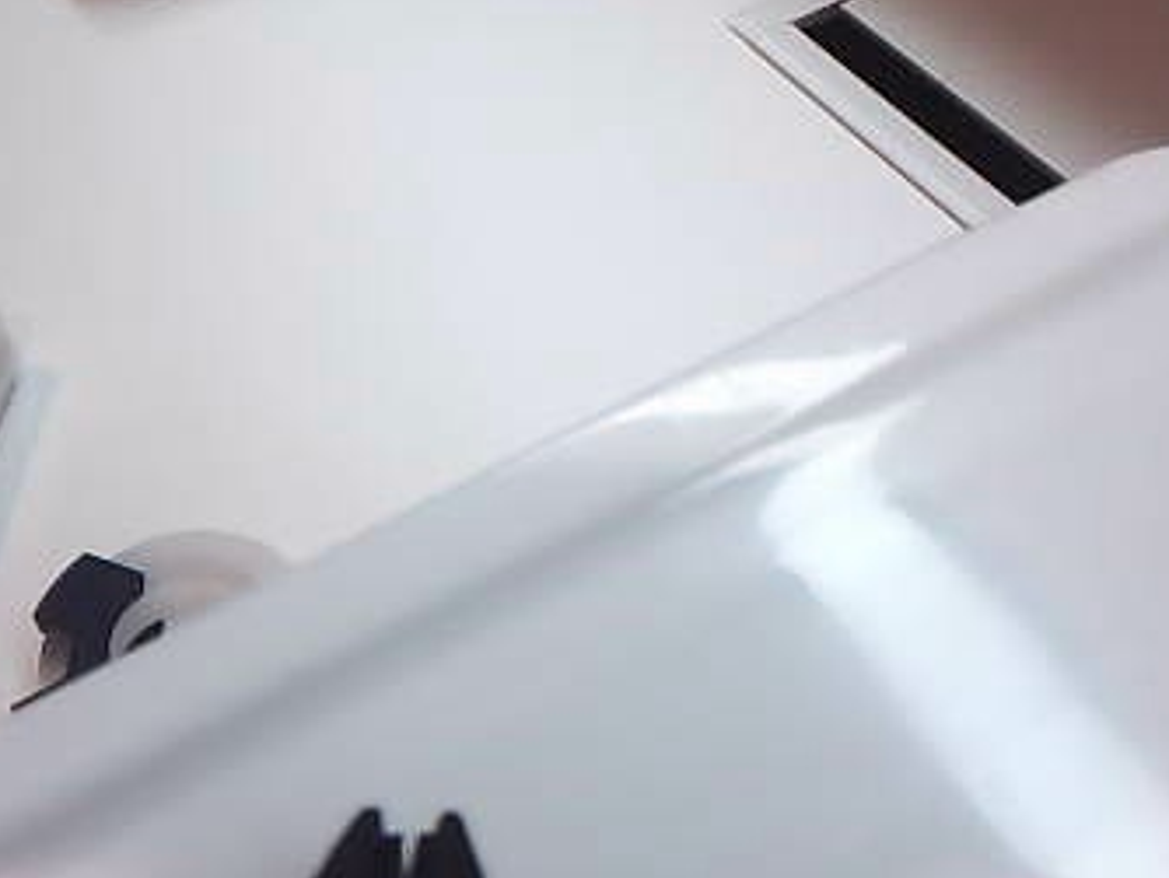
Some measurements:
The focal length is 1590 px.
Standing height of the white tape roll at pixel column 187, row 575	16 mm
